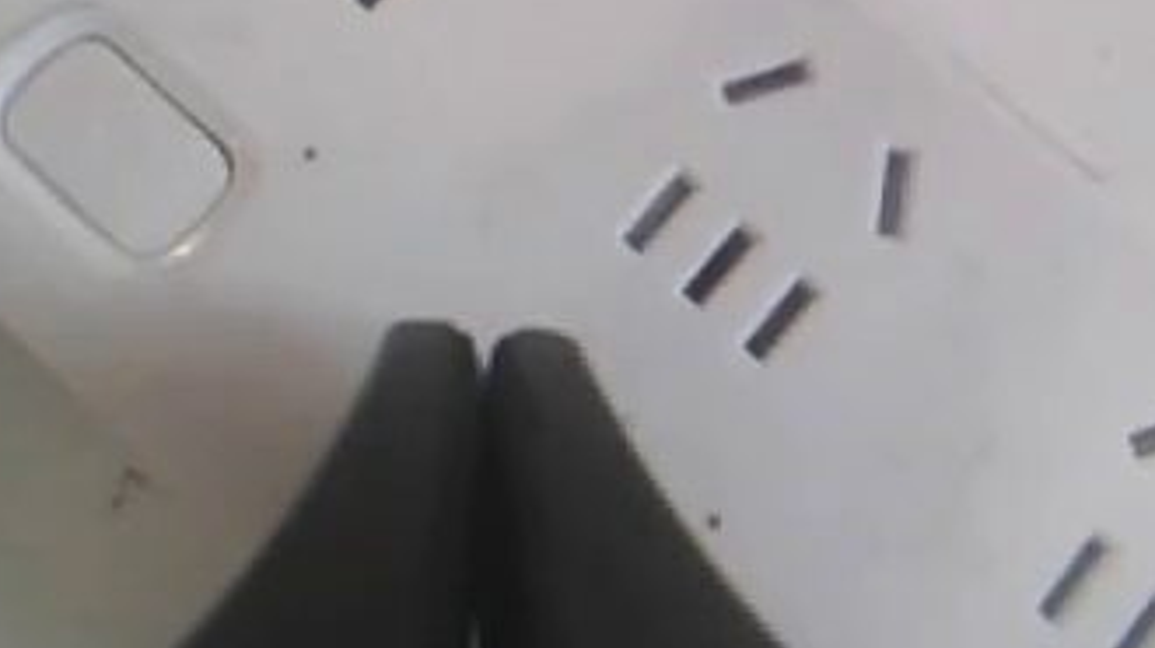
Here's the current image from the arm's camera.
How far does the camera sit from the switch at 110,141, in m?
0.139 m

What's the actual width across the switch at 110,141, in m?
0.011 m

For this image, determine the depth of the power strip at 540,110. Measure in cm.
14.4 cm

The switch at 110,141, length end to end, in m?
0.019 m

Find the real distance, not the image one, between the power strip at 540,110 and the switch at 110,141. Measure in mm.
35 mm

